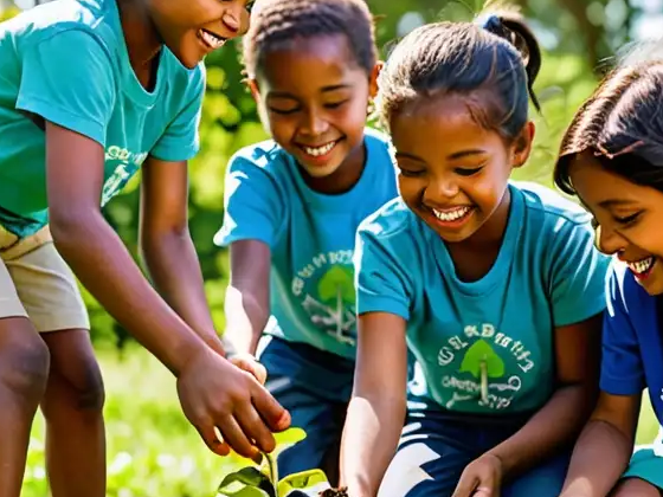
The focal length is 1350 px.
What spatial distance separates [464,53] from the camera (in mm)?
2810

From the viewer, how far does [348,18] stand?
328 centimetres

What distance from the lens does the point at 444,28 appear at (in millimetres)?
2895

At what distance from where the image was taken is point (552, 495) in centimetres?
278

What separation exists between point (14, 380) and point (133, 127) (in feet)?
1.95

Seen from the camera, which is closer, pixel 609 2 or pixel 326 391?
pixel 326 391

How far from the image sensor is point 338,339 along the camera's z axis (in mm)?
3525

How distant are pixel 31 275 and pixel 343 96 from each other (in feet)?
2.73

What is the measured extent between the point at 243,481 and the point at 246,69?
1.30 meters

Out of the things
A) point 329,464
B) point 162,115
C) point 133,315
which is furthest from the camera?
point 329,464

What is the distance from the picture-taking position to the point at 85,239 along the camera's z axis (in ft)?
8.04

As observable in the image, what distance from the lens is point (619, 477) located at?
2691 millimetres

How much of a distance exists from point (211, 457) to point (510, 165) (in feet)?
8.34

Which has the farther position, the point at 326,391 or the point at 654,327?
the point at 326,391

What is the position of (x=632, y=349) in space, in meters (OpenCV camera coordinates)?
(0.62, 0.21, 2.75)

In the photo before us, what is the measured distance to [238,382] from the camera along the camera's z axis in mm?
2342

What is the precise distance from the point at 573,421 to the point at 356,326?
0.66m

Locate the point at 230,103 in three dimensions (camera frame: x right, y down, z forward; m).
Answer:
(-0.35, -0.51, 4.74)

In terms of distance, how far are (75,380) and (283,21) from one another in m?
0.97

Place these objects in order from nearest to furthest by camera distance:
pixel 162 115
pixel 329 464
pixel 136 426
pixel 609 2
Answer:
pixel 162 115
pixel 329 464
pixel 136 426
pixel 609 2

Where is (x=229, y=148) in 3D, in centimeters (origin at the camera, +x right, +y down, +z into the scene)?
(-38, -37, 500)

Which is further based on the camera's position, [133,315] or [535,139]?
[535,139]

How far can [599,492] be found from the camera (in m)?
2.61
